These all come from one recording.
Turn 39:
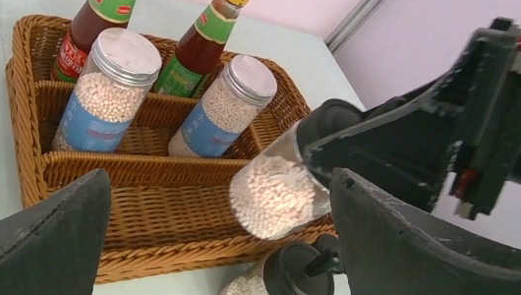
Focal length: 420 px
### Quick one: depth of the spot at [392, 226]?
roughly 9.8 cm

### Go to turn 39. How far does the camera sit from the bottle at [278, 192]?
roughly 30.0 cm

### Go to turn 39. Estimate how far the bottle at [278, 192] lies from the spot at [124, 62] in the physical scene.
roughly 15.9 cm

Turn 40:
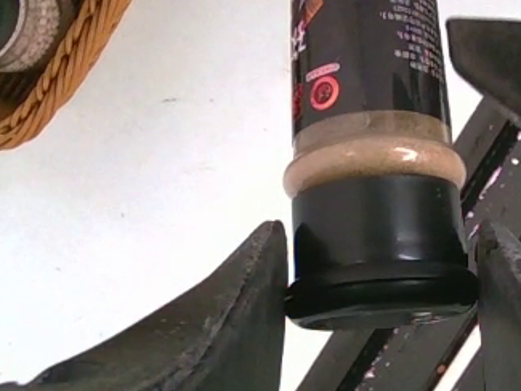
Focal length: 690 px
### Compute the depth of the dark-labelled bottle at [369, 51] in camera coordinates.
roughly 14.3 cm

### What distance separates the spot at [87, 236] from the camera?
roughly 47.2 cm

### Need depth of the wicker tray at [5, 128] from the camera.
roughly 39.5 cm

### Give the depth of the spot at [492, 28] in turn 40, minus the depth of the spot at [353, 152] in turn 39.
-9.4 cm

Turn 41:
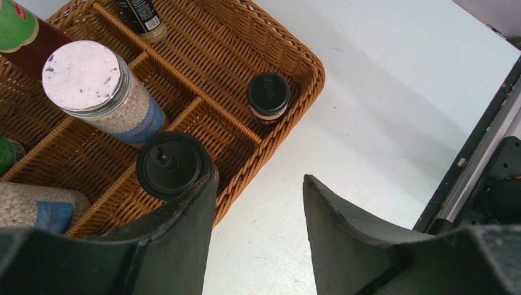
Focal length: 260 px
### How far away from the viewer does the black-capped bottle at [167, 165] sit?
roughly 19.3 cm

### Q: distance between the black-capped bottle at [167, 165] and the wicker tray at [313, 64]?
roughly 21.1 cm

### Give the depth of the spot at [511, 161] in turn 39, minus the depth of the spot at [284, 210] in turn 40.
-25.0 cm

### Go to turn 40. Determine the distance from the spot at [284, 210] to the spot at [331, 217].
roughly 32.4 cm

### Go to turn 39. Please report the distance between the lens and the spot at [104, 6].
roughly 37.5 cm

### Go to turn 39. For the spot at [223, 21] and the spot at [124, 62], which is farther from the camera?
the spot at [223, 21]

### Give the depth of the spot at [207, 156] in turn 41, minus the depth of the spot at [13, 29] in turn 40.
-11.3 cm

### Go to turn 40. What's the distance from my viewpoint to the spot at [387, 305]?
roughly 13.0 cm

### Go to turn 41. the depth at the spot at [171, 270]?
roughly 7.3 cm

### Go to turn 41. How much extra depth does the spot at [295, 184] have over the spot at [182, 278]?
roughly 26.9 cm

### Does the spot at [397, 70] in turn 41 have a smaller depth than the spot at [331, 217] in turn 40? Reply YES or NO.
NO

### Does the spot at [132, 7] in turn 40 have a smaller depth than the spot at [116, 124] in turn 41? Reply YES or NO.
NO

